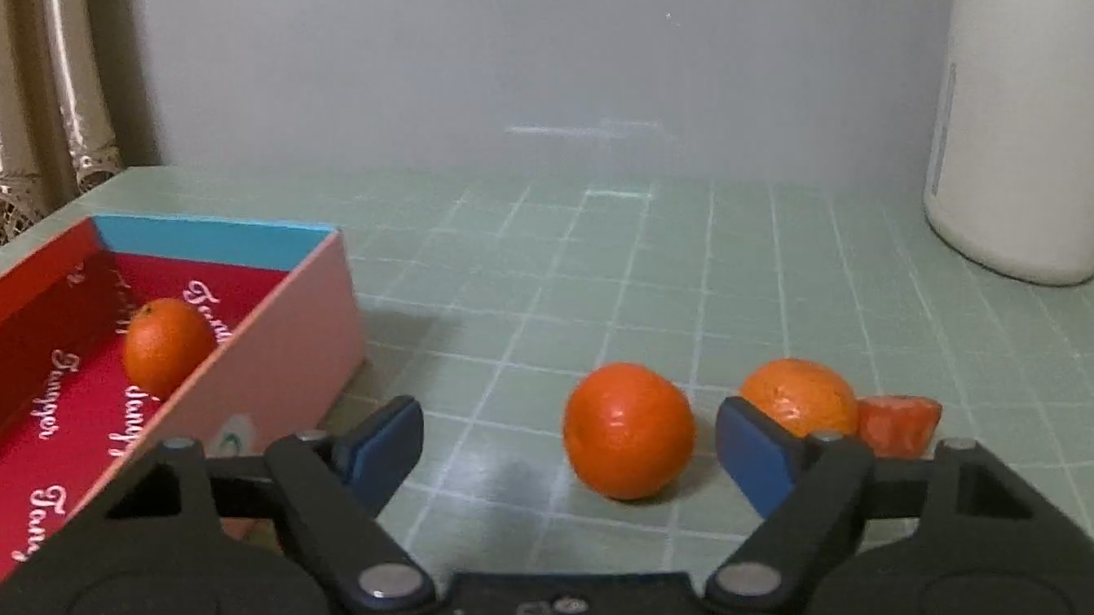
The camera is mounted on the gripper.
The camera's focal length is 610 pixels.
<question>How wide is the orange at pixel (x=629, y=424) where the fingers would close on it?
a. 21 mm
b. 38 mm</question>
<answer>b</answer>
